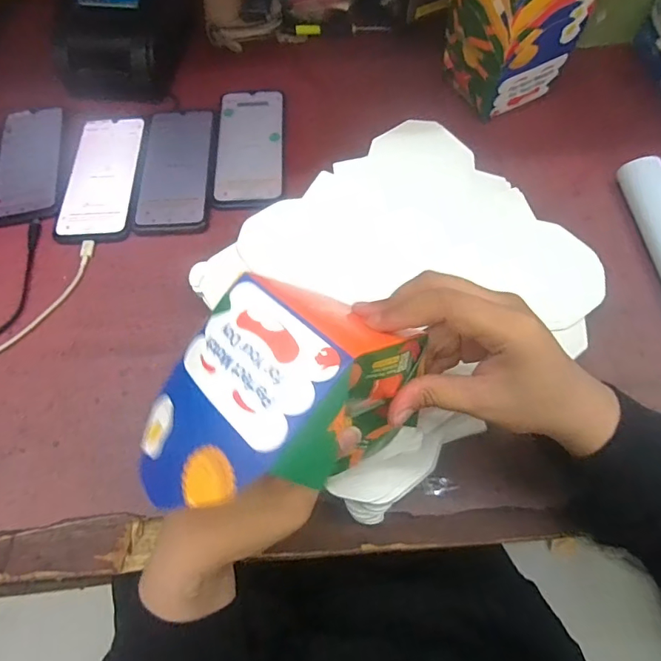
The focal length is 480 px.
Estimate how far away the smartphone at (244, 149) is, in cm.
54.2
